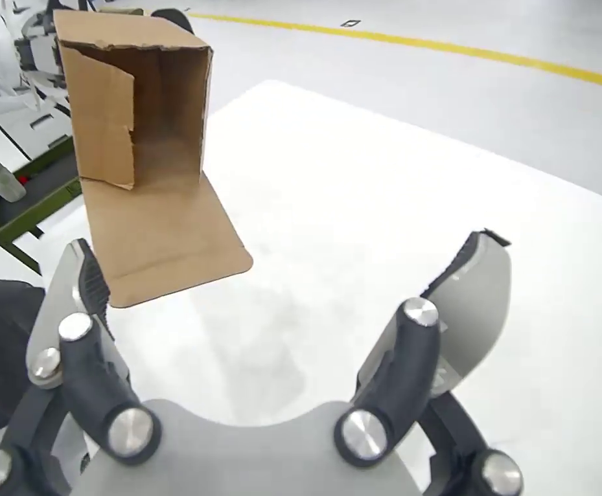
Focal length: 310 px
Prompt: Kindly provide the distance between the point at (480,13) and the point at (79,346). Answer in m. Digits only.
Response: 2.788

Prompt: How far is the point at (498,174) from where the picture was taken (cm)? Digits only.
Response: 40.6

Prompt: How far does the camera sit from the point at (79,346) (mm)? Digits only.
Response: 70

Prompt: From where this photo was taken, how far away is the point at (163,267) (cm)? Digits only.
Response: 16.1

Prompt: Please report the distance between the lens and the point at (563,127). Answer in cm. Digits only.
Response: 128.6

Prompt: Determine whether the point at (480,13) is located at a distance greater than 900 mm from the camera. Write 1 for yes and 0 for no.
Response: 1

